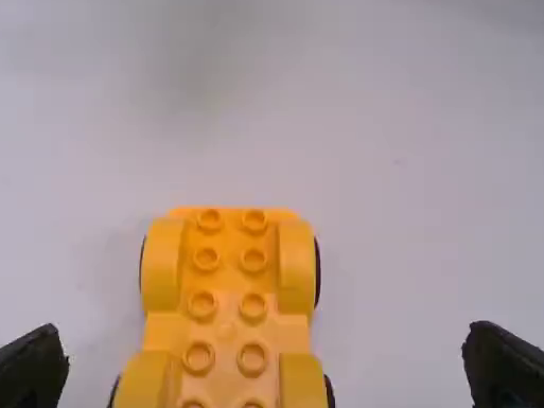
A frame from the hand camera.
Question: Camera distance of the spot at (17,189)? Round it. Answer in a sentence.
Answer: The spot at (17,189) is at a depth of 0.19 m.

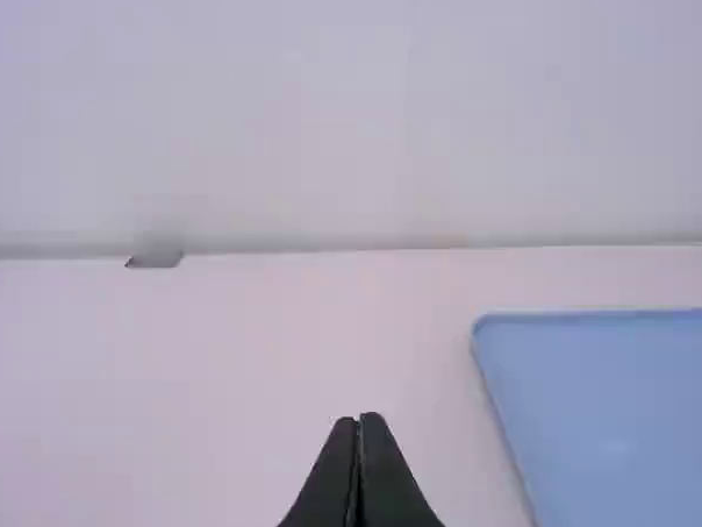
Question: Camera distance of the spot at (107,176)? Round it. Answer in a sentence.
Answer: The spot at (107,176) is at a depth of 0.56 m.

